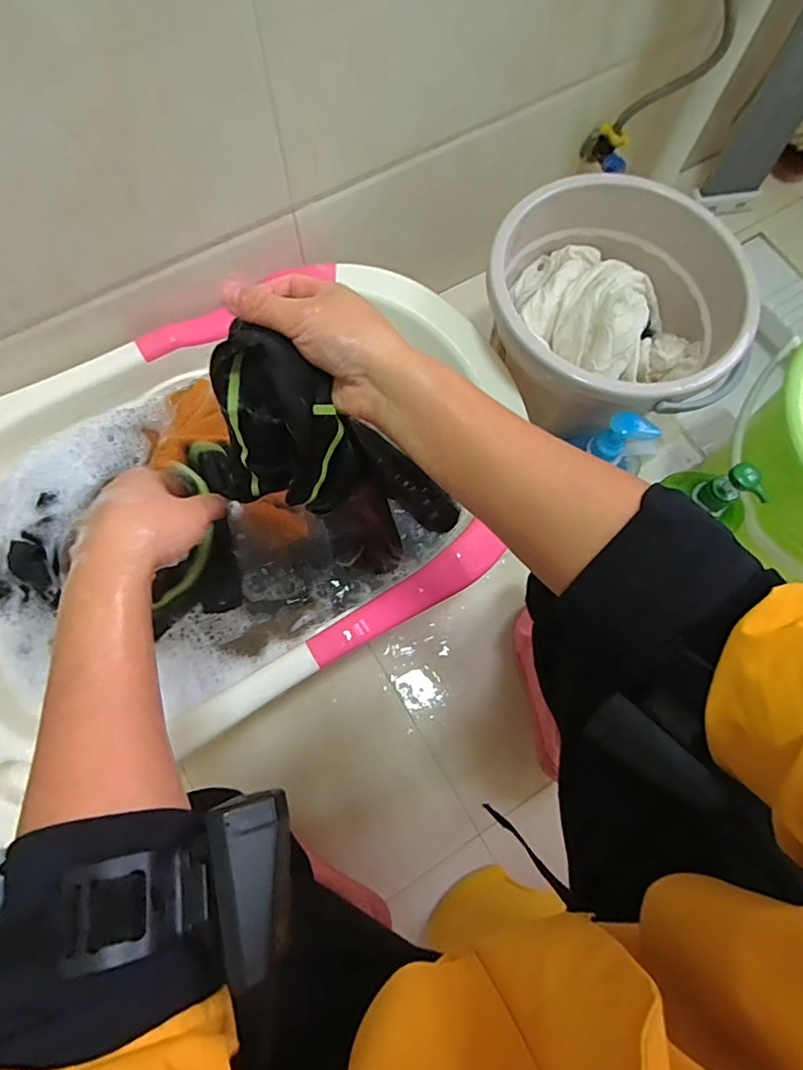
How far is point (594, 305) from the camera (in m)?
0.64
